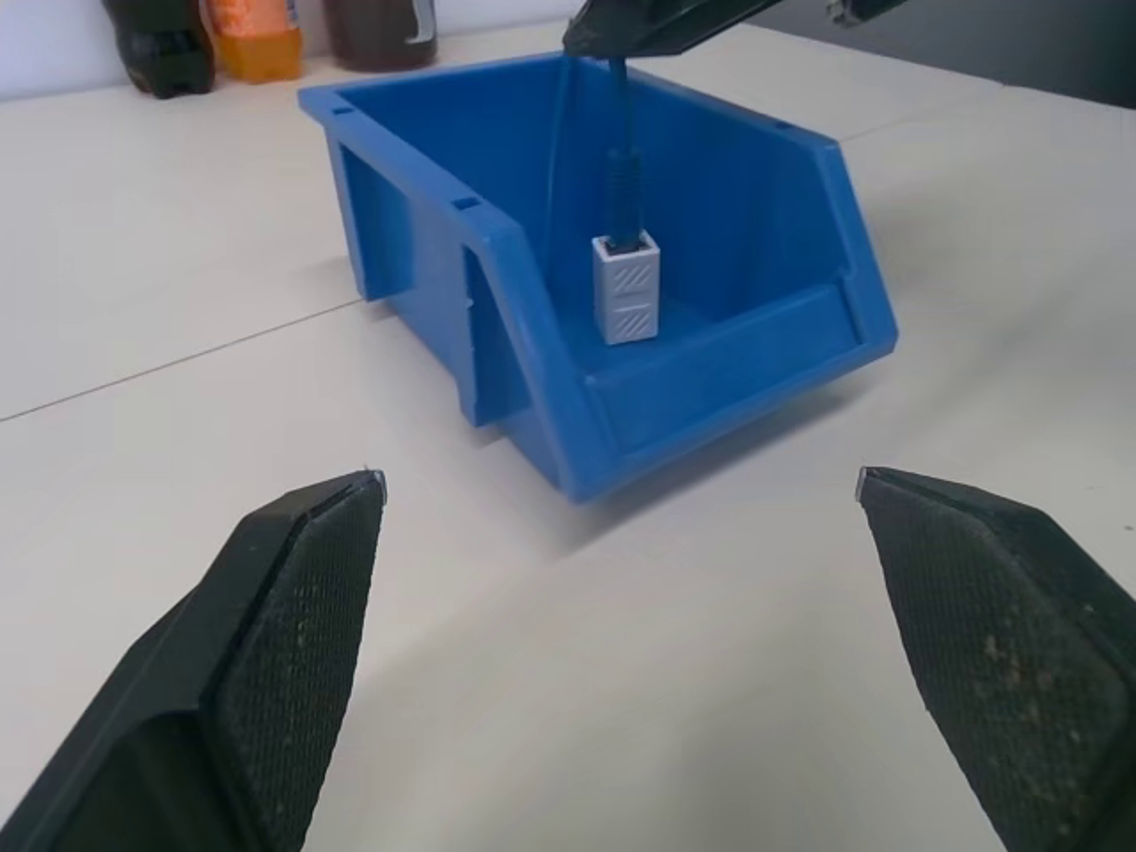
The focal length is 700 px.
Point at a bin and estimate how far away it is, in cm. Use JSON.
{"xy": [709, 400], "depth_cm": 20.1}
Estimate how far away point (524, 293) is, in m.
0.178
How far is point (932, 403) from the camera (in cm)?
25.6
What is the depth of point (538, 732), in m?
0.163
